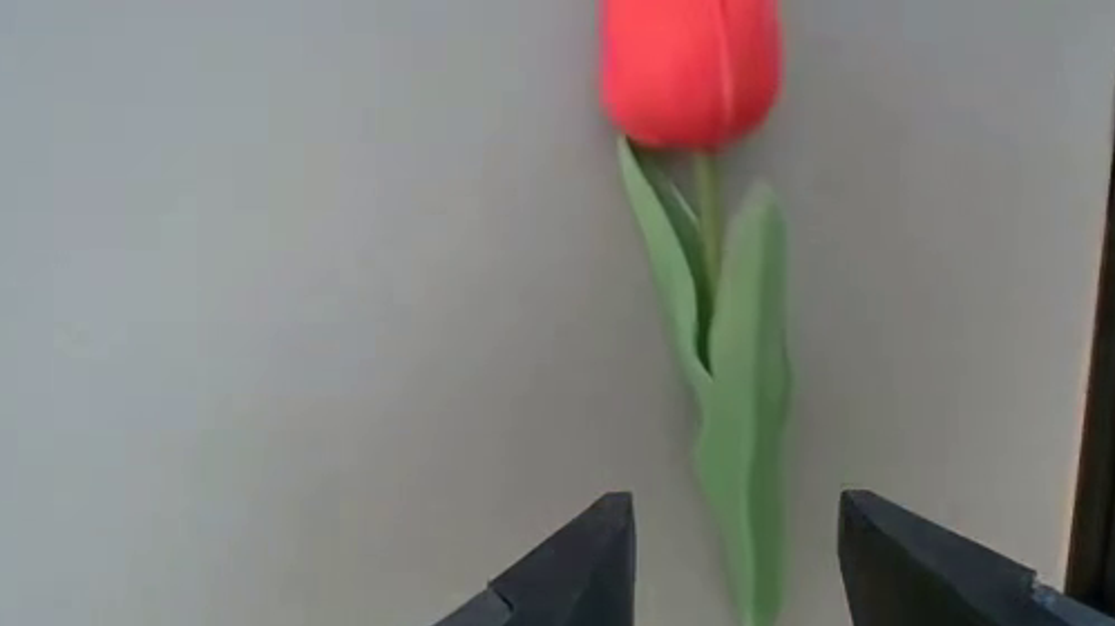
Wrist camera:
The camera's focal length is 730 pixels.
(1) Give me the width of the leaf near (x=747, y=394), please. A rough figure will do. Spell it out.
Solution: Eighteen millimetres.
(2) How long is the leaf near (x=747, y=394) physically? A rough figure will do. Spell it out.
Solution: Eighty-six millimetres.
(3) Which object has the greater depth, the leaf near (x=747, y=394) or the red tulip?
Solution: The leaf.
